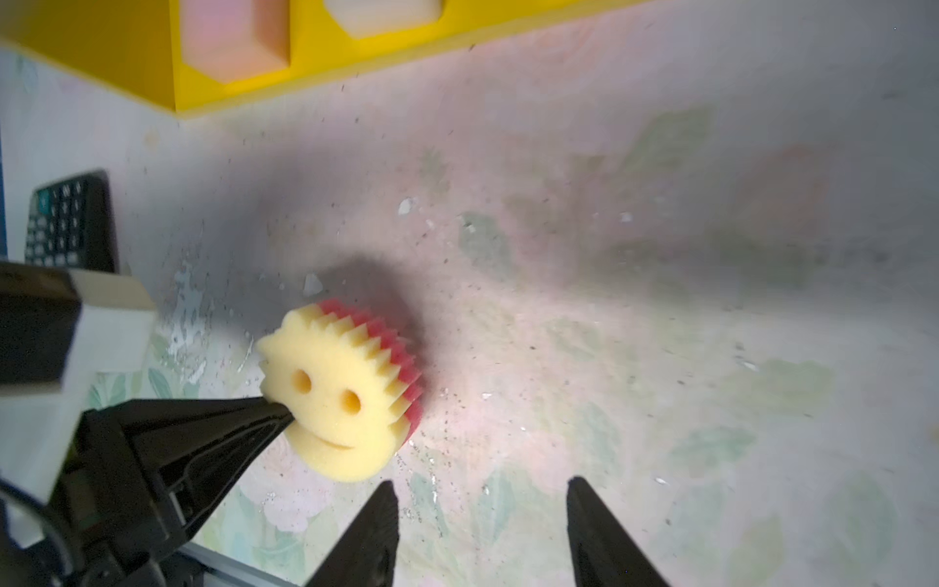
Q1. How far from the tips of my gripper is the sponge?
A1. 125 mm

